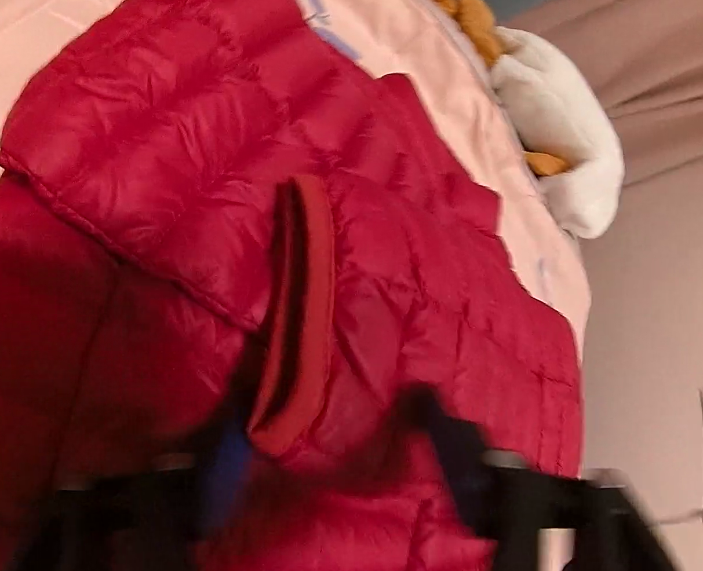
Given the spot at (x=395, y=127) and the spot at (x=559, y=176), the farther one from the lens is the spot at (x=559, y=176).
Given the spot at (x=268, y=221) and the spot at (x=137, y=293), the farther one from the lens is the spot at (x=268, y=221).
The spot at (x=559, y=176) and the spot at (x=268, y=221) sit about 25.1 in from each other.
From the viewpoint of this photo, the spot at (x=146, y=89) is 3.5 in away.
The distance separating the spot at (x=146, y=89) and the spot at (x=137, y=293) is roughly 2.6 in.
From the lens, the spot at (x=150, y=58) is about 3.5 in away.
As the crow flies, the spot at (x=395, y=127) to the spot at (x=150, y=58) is 7.5 in.
